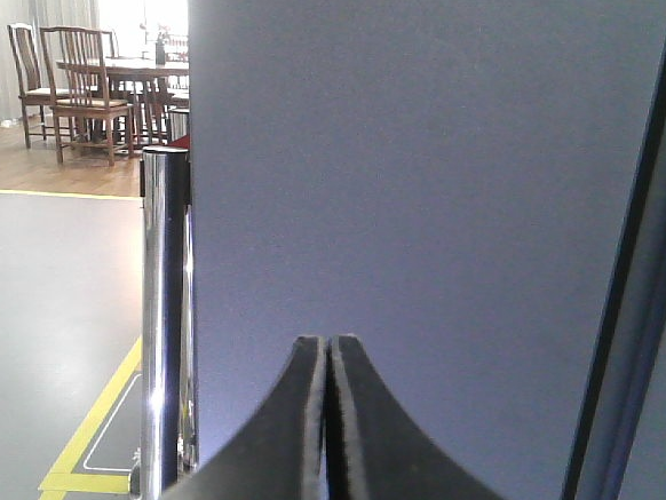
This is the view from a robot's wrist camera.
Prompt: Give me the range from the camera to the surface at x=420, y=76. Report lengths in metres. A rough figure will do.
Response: 0.46 metres

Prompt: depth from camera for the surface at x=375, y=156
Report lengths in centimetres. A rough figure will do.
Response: 48 centimetres

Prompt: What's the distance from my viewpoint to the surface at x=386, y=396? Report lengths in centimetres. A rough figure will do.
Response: 9 centimetres

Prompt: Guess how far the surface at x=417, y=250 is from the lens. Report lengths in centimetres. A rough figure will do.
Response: 51 centimetres

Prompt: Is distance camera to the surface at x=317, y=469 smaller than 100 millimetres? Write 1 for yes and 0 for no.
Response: 1

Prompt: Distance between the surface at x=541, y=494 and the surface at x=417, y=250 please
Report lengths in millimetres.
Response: 309 millimetres

